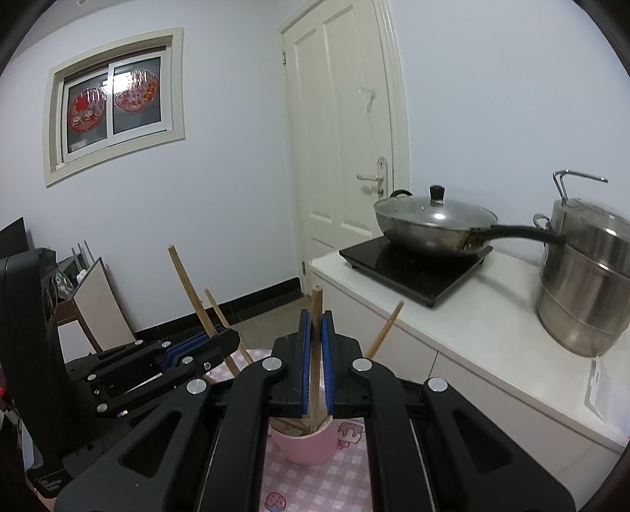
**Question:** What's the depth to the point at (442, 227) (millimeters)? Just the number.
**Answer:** 418

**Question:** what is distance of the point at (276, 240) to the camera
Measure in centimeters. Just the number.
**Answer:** 176.5

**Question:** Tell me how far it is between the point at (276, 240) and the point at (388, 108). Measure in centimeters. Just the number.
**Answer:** 121.3

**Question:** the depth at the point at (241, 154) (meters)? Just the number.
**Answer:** 1.438

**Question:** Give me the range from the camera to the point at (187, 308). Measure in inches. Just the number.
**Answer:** 61.0

